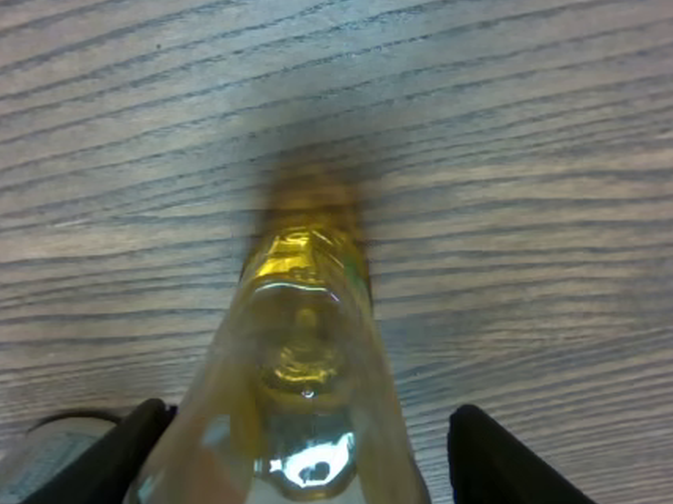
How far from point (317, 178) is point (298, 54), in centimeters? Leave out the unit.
4.1

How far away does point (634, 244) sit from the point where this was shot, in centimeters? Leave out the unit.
18.4

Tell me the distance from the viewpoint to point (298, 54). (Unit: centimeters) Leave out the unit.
16.6

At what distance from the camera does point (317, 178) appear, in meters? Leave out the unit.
0.176

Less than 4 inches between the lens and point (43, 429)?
nope

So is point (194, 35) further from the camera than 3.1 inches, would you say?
yep

